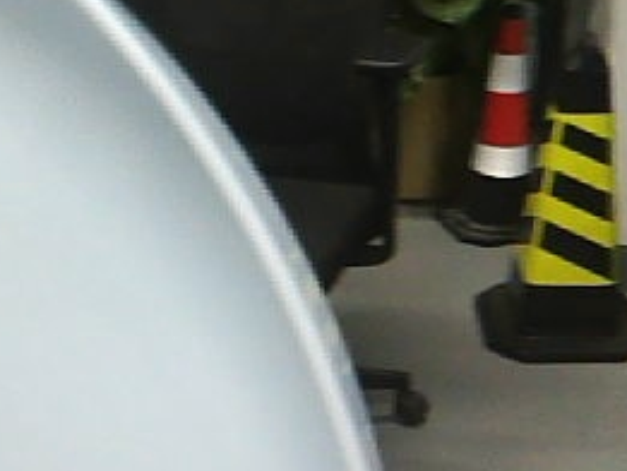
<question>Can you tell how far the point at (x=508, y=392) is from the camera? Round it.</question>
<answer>2.2 m</answer>
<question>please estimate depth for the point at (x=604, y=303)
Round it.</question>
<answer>2.3 m</answer>
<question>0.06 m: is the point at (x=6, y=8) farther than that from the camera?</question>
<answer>yes</answer>
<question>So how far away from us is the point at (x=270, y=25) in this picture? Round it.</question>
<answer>1.9 m</answer>
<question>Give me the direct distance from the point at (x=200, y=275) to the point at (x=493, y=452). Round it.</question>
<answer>1.9 m</answer>
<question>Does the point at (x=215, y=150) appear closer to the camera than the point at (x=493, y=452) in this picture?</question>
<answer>yes</answer>
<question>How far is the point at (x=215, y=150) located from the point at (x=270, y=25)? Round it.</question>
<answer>1.8 m</answer>
